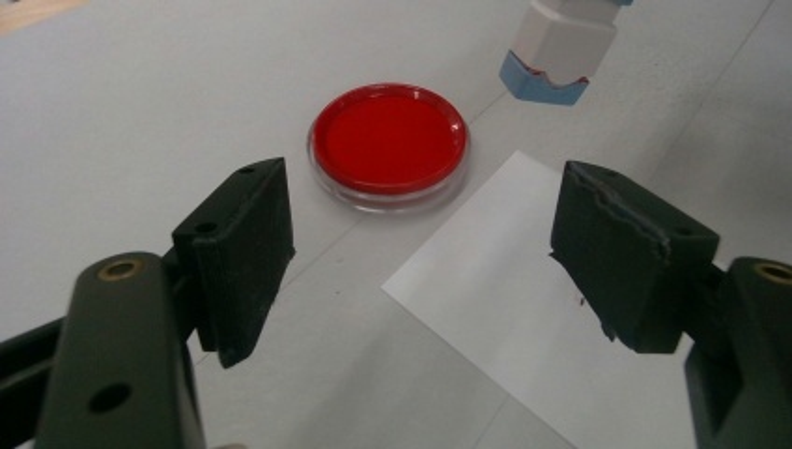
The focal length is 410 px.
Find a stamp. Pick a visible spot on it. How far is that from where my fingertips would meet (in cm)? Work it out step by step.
Where the fingertips would meet: at (414, 207), depth: about 10.8 cm
Stamp: at (561, 49), depth: about 11.9 cm
Ahead = object depth - fingertip depth = 11.9 - 10.8 = 1.1 cm
Right of the fingertips: about 4.4 cm
Down from the fingertips: about -4.7 cm
Total distance = sqrt(ahead^2 + right^2 + down^2) = sqrt(1.1^2 + 4.4^2 + (-4.7)^2) = 6.5 cm
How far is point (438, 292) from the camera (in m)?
0.166
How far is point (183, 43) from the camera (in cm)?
27.3
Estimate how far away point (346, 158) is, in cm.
19.2
